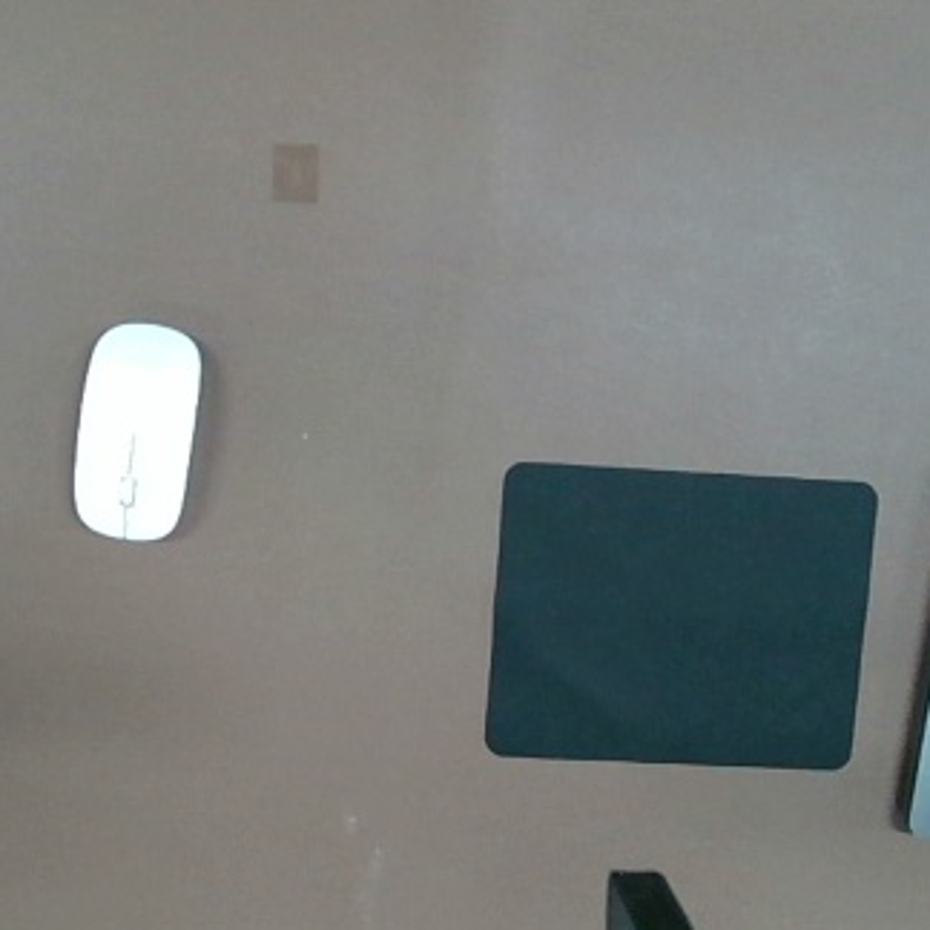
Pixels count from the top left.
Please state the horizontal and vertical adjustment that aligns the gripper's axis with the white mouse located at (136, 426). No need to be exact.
103 mm left, 51 mm up
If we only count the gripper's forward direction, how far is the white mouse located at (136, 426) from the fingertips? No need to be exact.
419 mm
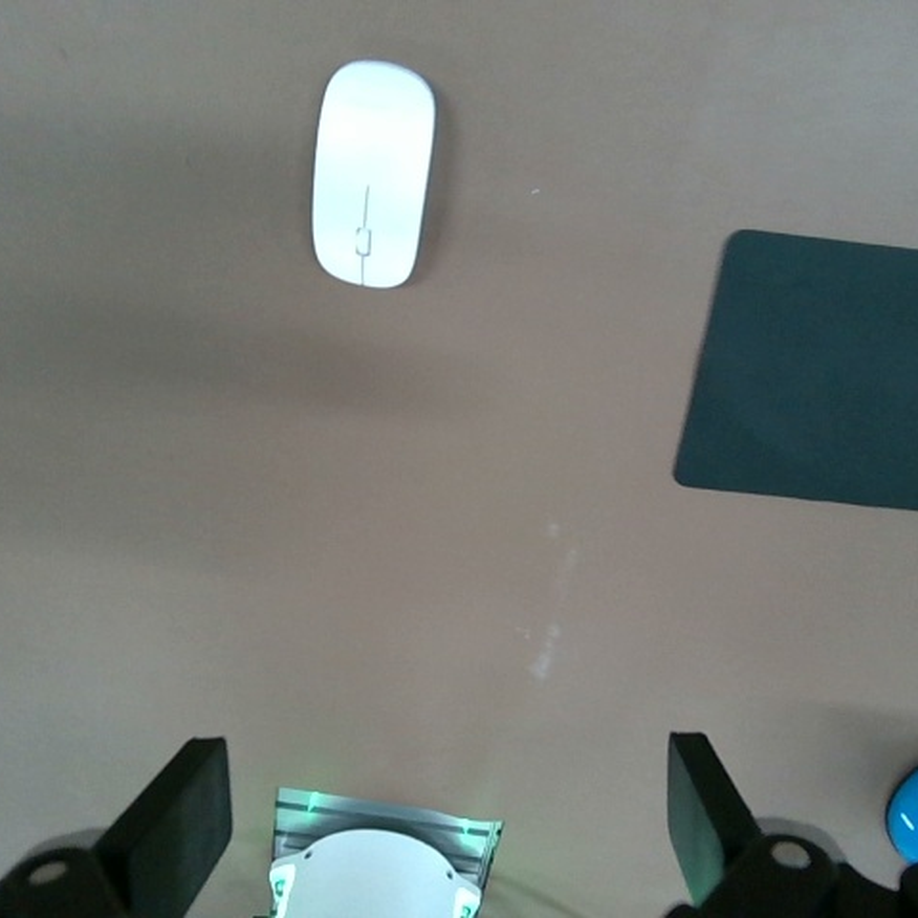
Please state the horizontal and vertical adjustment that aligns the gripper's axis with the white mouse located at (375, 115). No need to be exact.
53 mm left, 222 mm up
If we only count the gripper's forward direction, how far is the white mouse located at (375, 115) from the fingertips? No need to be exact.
232 mm
